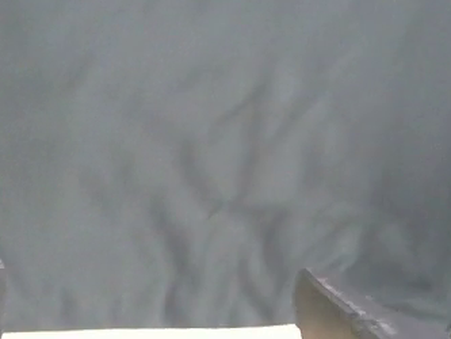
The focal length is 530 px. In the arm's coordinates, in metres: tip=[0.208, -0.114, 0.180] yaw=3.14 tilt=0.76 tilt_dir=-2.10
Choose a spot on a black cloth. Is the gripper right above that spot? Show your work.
Black cloth: pixel (167, 99)
Going straight down, the gripper lands at: (23, 176)
Error right in the image ≈ 0.092 m
Error up in the image ≈ 0.041 m
Image right, in the arm's axes = (cos(yaw), sin(yaw)) = (cos(3.14), sin(3.14)) = (-1.000, 0.002)
Image up, in the arm's axes = (-sin(yaw), cos(yaw)) = (-0.002, -1.000)
Move = error right · image right + error up · image up = 0.092 · (-1.000, 0.002) + 0.041 · (-0.002, -1.000) = (-0.092, -0.041) m
Goal = tip + move = (0.208, -0.114) + (-0.092, -0.041) = (0.116, -0.155) m
Distance to move = √((-0.092)² + (-0.041)²) = 0.101 m
Lined up (within 0.02 m)? 0.101 ≥ 0.02, so no
